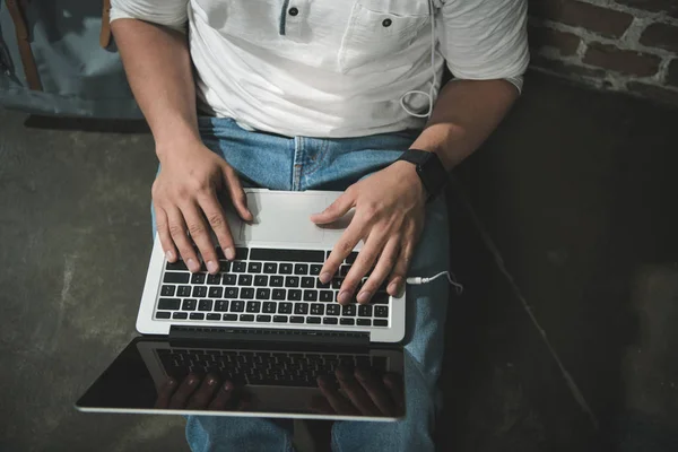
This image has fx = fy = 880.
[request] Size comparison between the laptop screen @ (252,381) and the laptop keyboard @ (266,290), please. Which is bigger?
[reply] The laptop screen is bigger.
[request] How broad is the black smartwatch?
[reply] Around 30 mm across.
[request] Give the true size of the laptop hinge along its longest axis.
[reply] close to 218 mm
